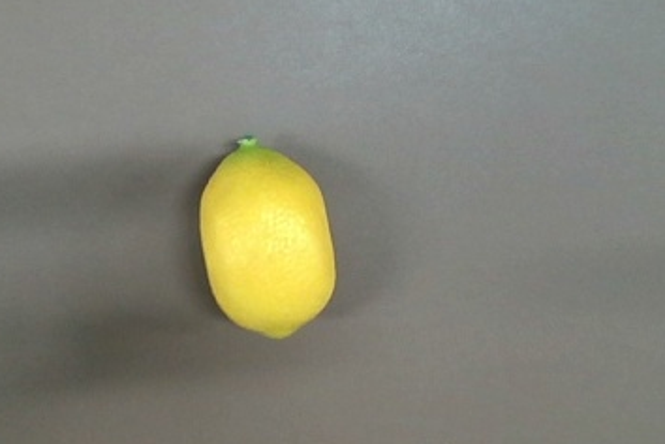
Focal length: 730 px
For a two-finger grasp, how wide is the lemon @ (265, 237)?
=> approx. 5.6 cm
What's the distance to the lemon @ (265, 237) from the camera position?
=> approx. 30.8 cm
